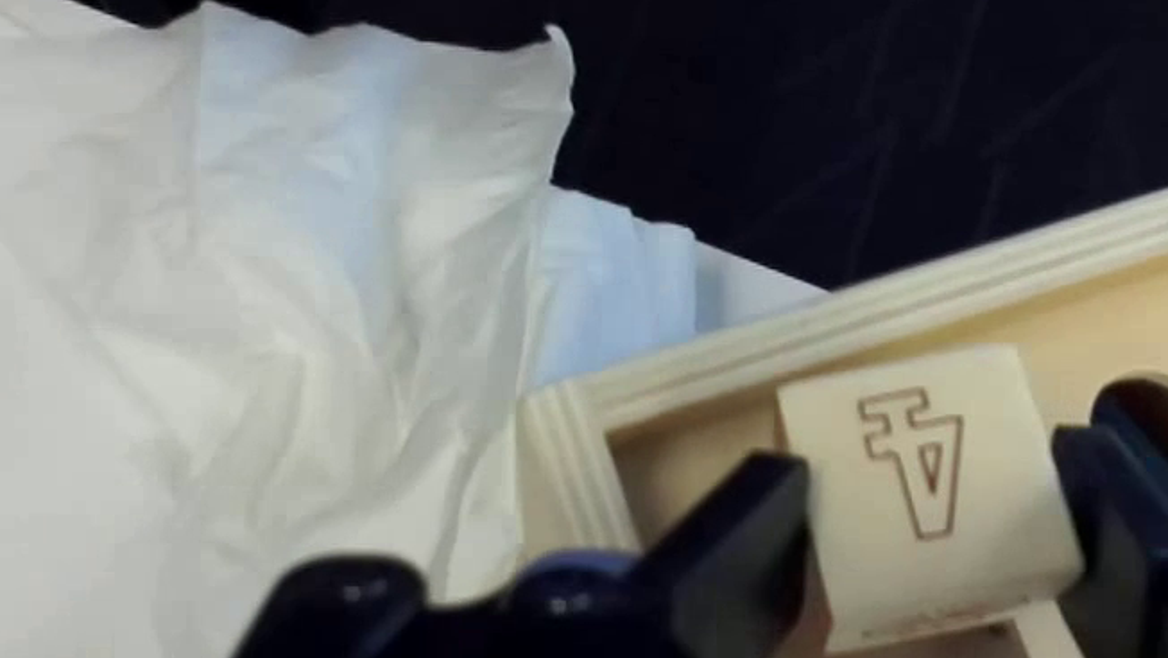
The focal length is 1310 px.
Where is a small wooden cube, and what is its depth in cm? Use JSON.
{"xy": [900, 429], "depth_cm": 16.3}
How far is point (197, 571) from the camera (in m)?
0.277
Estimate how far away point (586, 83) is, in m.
1.332
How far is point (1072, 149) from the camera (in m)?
1.360
